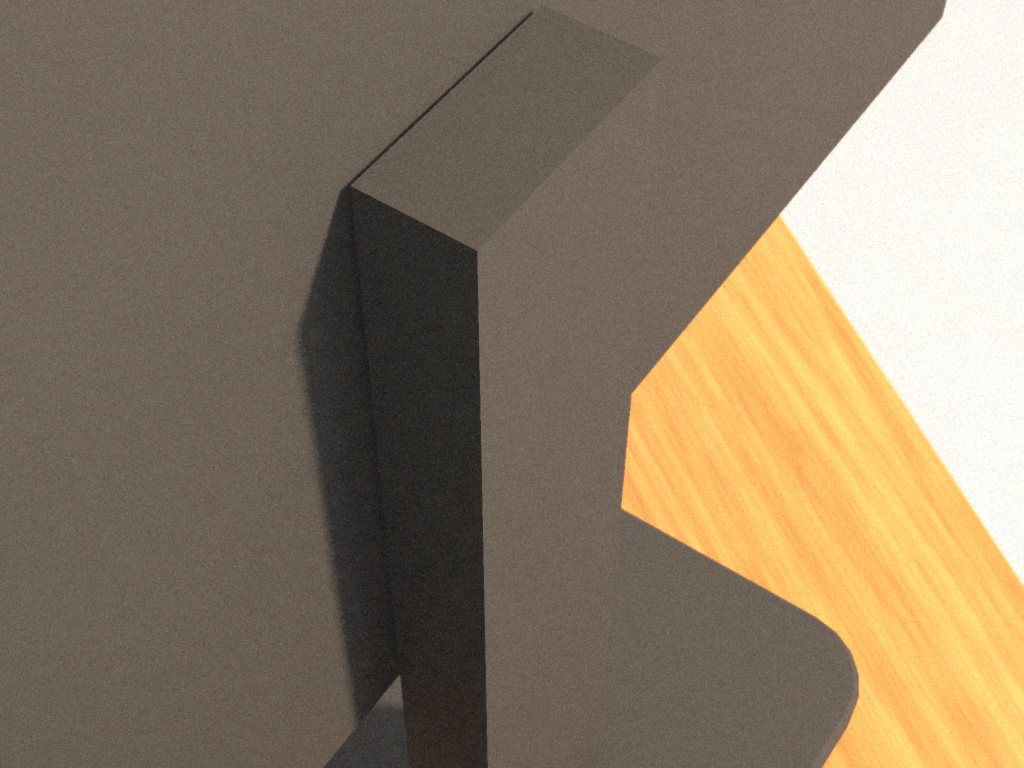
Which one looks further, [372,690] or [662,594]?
[662,594]

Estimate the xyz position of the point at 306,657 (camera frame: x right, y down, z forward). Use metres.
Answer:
(-0.042, 0.056, 0.349)

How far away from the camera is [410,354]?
0.971ft

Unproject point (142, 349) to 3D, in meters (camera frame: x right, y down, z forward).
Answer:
(-0.054, -0.005, 0.246)

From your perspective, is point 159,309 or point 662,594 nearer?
point 159,309

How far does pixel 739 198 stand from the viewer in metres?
0.456

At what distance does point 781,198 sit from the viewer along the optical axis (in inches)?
19.29

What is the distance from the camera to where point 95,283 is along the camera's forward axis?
0.229m

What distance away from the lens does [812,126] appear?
0.483 metres

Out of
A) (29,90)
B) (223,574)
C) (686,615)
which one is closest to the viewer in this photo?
(29,90)

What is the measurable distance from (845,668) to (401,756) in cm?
13.9

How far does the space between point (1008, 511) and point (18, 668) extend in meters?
1.433

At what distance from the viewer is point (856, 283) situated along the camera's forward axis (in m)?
1.761

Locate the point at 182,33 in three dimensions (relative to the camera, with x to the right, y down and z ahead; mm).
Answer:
(-43, -45, 220)

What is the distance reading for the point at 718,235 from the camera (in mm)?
455

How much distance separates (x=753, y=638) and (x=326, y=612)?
0.710ft

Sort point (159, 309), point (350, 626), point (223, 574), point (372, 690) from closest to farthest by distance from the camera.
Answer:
point (159, 309) → point (223, 574) → point (350, 626) → point (372, 690)

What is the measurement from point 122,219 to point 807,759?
13.27 inches

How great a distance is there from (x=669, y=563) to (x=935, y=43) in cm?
158.8

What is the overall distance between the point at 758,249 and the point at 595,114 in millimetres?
372

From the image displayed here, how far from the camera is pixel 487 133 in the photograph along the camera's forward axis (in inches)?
11.00

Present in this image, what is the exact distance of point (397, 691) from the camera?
0.517m
